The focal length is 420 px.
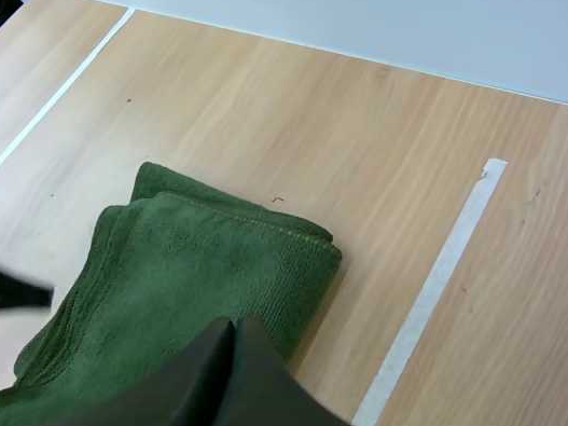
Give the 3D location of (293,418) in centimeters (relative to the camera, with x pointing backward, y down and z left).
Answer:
(-6.2, 3.1, -0.1)

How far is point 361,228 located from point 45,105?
0.390m

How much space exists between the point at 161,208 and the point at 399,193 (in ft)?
0.570

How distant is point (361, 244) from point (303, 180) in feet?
0.230

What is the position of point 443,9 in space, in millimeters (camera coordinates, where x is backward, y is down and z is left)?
(-277, -135, -106)

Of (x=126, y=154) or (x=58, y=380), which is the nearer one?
(x=58, y=380)

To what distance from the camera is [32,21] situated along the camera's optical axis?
1.864 feet

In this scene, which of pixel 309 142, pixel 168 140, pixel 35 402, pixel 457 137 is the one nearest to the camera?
pixel 35 402

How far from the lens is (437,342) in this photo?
9.44 inches

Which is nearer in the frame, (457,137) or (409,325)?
(409,325)

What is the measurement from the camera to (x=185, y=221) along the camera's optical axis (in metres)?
0.298

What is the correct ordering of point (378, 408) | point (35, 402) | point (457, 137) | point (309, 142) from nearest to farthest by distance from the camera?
point (378, 408) < point (35, 402) < point (457, 137) < point (309, 142)

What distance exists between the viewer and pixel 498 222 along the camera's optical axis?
26.1 centimetres

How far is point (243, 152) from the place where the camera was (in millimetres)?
350

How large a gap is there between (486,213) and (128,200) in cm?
28.3

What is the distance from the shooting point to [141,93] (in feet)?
1.399

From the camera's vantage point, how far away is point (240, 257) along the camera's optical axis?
26.7cm

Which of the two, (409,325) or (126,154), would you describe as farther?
(126,154)

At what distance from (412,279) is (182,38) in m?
0.351

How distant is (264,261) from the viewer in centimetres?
25.9

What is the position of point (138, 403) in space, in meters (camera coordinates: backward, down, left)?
(-0.065, 0.030, 0.023)

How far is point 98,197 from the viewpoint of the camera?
0.376m

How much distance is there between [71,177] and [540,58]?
1.302ft
